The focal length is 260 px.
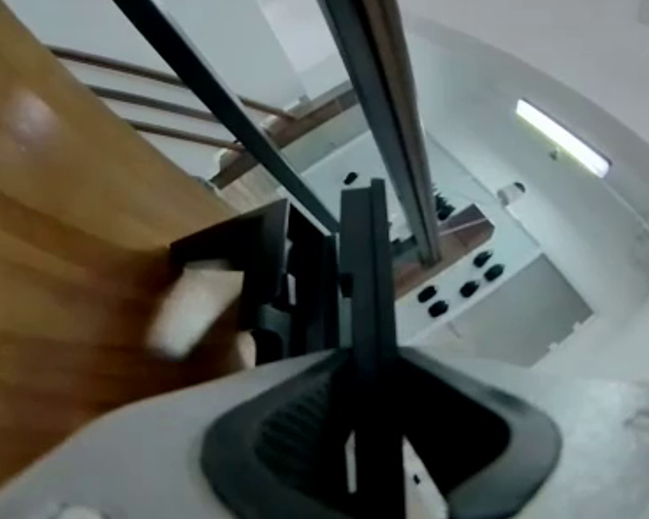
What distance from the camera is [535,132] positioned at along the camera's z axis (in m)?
2.74

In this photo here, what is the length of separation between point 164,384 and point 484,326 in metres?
3.37

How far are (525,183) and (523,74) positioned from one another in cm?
208.7

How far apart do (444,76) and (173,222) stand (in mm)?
4322

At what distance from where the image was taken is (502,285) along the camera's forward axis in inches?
110.05

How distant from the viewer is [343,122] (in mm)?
3457

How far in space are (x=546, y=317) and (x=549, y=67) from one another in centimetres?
271.1

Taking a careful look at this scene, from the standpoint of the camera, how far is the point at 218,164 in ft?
6.54

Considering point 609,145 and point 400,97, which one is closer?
point 400,97

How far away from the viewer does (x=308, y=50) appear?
9.019ft

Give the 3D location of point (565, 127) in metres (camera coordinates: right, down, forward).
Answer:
(2.475, -1.320, 1.860)

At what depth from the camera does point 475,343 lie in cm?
277.5

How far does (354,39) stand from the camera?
0.26 metres

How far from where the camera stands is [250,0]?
1.19m

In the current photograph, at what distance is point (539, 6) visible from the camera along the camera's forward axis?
1.12 metres

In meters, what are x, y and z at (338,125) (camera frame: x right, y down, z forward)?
(0.162, -1.896, 3.481)

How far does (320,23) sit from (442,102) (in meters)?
2.19

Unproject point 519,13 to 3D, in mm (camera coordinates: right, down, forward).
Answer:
(1495, -1940, 1208)

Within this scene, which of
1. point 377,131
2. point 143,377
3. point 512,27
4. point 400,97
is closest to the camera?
point 143,377

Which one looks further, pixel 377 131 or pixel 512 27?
pixel 512 27

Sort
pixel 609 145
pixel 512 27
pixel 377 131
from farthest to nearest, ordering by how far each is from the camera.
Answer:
1. pixel 512 27
2. pixel 609 145
3. pixel 377 131

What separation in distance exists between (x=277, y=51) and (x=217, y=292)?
78.34 inches

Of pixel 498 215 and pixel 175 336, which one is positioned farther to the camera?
pixel 498 215
